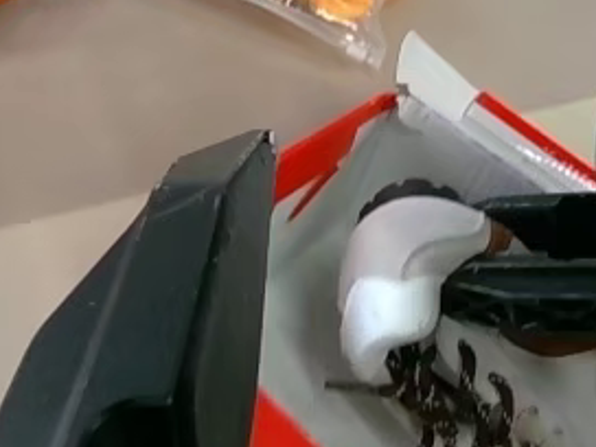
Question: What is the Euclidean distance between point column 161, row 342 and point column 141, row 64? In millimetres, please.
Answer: They're about 348 millimetres apart.

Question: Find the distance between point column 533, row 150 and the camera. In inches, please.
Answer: 13.5 inches, roughly.

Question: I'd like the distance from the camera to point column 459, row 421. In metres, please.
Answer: Point column 459, row 421 sits about 0.275 metres away.

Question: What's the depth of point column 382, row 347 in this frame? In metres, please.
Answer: It's about 0.266 metres away.

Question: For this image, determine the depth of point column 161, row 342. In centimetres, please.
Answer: That's 6.6 centimetres.

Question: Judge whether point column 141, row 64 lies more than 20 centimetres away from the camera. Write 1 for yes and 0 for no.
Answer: 1

